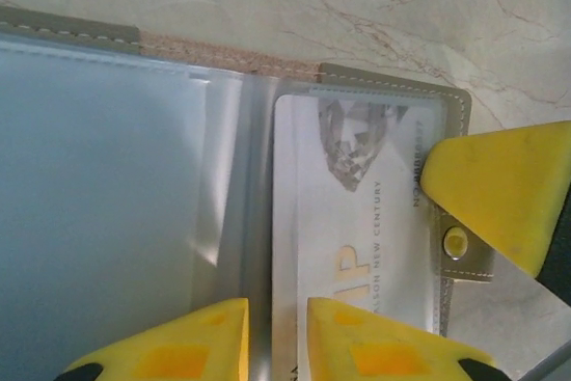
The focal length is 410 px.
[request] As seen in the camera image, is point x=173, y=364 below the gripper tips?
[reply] yes
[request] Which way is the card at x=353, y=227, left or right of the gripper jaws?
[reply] right
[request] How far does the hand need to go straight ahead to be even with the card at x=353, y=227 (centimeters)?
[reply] 1.9
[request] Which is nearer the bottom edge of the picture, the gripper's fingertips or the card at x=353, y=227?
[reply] the gripper's fingertips
